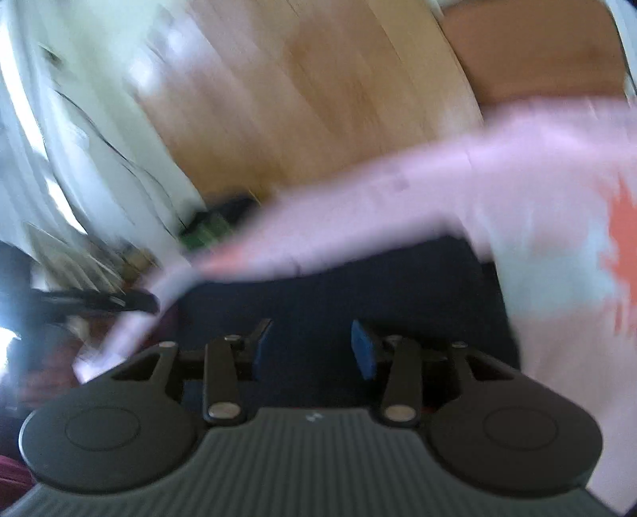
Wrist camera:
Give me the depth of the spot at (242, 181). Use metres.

About 0.800 metres.

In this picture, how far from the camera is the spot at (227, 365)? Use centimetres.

About 7.7 centimetres.

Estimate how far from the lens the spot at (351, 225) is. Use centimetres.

About 41.3 centimetres.

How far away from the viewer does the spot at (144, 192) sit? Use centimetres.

About 89.9 centimetres.

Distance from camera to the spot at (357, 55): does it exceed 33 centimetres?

Yep.

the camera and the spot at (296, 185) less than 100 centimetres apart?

Yep.

